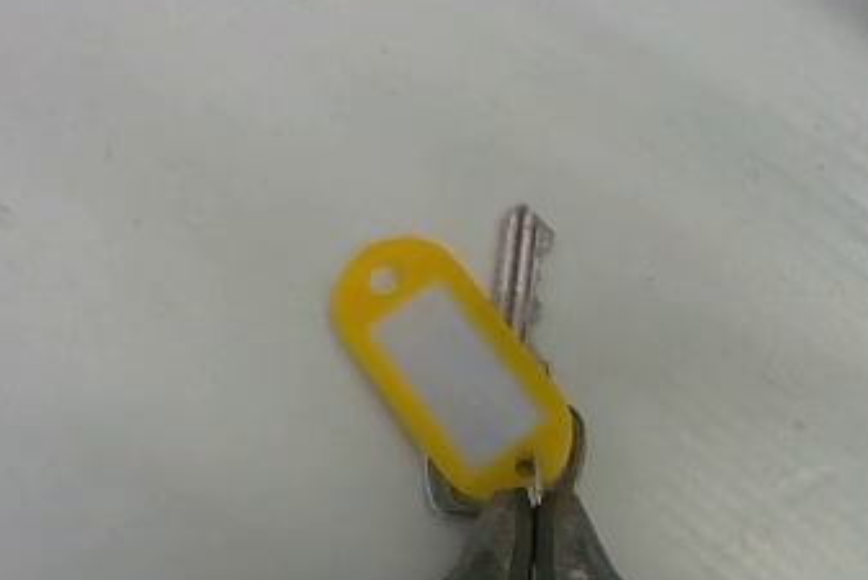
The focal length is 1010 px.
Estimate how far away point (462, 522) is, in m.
0.154
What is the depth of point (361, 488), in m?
0.155
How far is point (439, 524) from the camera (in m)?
0.154
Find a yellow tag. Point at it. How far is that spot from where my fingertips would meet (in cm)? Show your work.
Where the fingertips would meet: pixel (535, 512), depth ≈ 14.9 cm
Yellow tag: pixel (475, 398), depth ≈ 15.7 cm
Forward = object depth − fingertip depth = 15.7 − 14.9 = 0.8 cm
Right of the fingertips ≈ -1.0 cm
Down from the fingertips ≈ -1.7 cm
Total distance = √(forward² + right² + down²) = √(0.8² + (-1.0)² + (-1.7)²) = 2.1 cm
